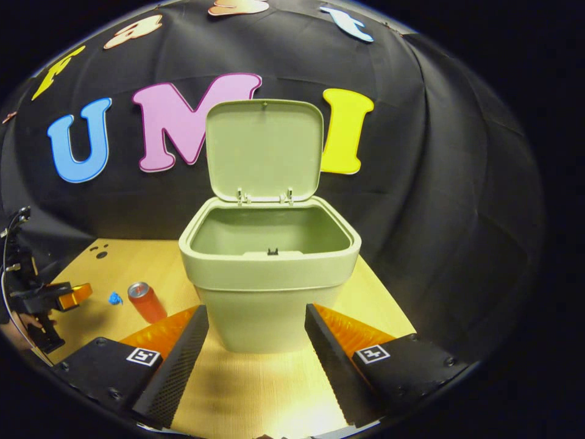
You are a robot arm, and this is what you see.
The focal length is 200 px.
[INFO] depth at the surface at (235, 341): 24 centimeters
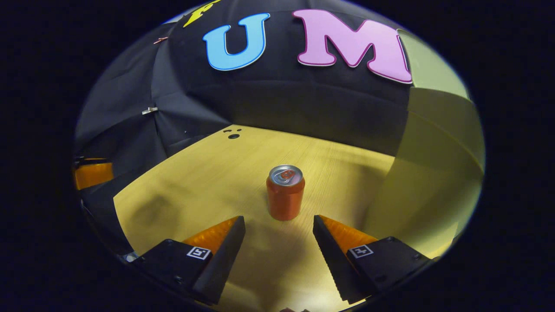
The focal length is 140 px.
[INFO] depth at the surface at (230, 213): 27 centimeters
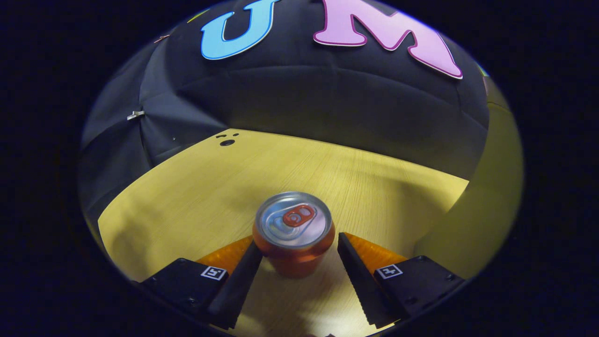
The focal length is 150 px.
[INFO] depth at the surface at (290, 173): 33 centimeters
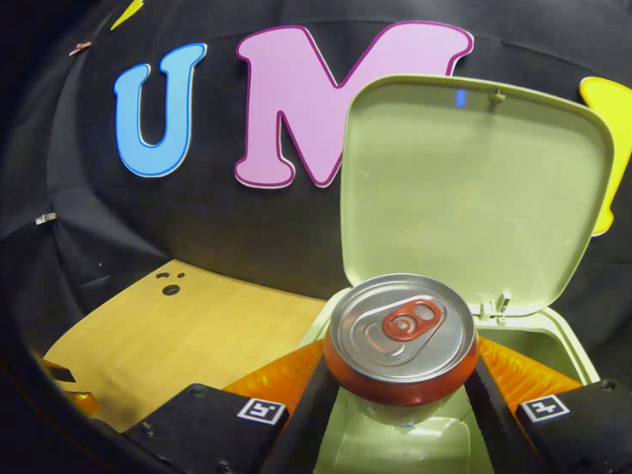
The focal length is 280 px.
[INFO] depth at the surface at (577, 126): 10 centimeters
